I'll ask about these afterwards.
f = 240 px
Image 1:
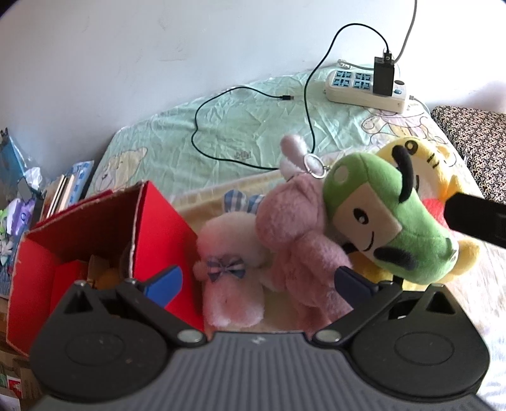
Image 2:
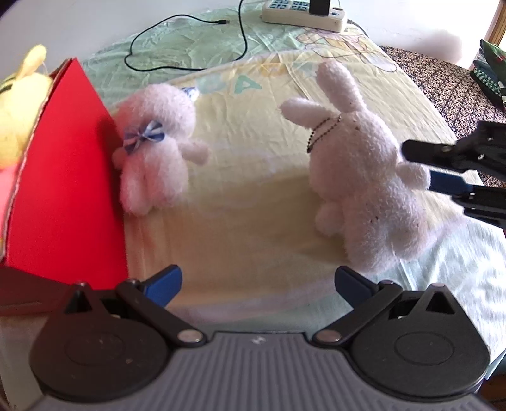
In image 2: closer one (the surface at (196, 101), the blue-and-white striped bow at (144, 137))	the blue-and-white striped bow at (144, 137)
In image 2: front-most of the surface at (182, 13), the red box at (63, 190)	the red box at (63, 190)
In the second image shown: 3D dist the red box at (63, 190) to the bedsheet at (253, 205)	5.9 inches
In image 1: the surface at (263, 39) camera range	16.8 inches
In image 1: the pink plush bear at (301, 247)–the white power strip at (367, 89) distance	14.0 inches
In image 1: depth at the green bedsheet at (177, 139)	17.7 inches
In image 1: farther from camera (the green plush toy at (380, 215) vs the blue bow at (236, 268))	the blue bow
